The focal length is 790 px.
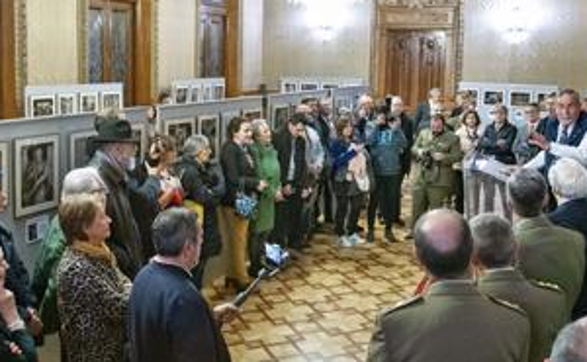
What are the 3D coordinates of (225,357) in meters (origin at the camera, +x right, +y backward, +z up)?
(-0.27, -3.12, -0.70)

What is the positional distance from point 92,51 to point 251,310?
5.51 meters

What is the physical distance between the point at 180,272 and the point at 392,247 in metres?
6.75

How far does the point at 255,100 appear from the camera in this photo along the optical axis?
861cm

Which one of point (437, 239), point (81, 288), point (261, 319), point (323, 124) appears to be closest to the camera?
point (437, 239)

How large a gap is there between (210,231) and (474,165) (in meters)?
2.86

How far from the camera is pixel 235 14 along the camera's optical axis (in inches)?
580

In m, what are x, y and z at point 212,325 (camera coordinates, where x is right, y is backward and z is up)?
(-0.31, -3.05, -0.56)

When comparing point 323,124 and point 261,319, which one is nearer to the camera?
point 261,319

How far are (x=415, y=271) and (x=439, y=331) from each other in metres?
6.07

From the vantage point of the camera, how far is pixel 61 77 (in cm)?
1031

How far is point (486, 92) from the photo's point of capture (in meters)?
13.9

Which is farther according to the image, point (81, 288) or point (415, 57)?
point (415, 57)

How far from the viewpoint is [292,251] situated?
9.14 metres

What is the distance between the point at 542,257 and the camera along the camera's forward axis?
11.8 feet

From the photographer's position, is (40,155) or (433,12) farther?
(433,12)

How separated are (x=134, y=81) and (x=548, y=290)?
391 inches

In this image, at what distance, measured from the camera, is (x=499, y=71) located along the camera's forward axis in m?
14.0

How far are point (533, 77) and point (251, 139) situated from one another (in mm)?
7765

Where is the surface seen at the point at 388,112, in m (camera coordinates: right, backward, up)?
(1.22, -10.17, 0.87)

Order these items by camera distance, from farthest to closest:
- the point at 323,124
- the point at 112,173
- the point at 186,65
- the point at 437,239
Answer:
the point at 186,65, the point at 323,124, the point at 112,173, the point at 437,239

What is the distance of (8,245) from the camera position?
4.04 m

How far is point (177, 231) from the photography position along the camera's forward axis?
3.05 m
